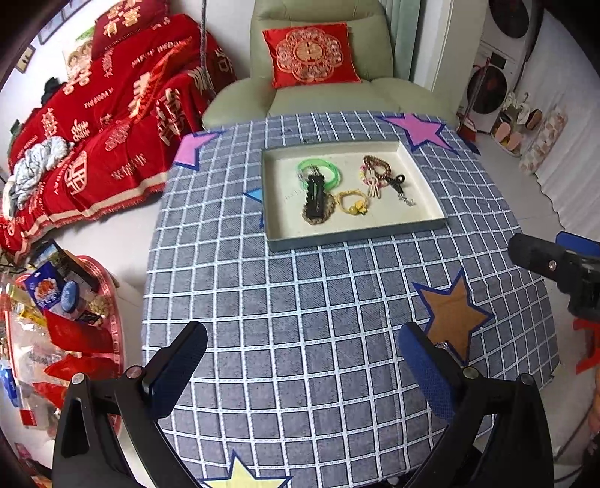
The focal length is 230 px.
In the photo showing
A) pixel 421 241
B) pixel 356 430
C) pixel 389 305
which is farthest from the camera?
pixel 421 241

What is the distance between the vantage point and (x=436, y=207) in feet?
1.124

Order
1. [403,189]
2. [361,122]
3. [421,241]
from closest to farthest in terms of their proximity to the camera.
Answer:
[421,241] → [403,189] → [361,122]

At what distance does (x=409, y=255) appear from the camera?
1.080 feet

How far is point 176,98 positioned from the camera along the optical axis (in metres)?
0.662

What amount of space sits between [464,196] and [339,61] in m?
0.876

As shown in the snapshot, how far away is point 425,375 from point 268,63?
4.303 feet

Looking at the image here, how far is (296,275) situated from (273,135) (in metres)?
0.343

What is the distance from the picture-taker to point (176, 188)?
0.412 meters

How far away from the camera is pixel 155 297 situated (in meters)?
0.309

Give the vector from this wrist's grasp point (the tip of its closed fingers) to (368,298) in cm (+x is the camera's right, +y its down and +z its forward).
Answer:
(9.0, 2.1, 17.0)

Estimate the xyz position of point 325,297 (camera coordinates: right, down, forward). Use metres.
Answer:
(0.031, 0.054, 0.306)

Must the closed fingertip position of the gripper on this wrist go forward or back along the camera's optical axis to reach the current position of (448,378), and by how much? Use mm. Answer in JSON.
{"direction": "back", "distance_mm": 68}

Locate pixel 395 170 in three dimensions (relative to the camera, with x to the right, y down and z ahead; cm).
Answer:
(18.4, -17.2, 41.0)

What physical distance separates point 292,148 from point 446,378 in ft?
1.415

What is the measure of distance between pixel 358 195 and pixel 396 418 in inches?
13.73

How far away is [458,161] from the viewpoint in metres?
0.437

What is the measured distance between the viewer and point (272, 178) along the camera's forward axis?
15.83 inches

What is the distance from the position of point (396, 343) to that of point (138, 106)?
1341 millimetres

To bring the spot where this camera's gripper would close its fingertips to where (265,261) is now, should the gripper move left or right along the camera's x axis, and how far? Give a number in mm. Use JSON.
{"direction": "left", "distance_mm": 53}

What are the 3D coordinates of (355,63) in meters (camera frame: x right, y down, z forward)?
(0.263, -0.965, 0.835)

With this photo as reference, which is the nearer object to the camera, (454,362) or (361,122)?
(454,362)

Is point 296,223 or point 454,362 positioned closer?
point 454,362

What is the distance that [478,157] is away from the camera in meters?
1.251

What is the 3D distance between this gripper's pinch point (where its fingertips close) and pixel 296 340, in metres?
0.167

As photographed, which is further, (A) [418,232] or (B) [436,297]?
(A) [418,232]

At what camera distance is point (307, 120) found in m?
0.501
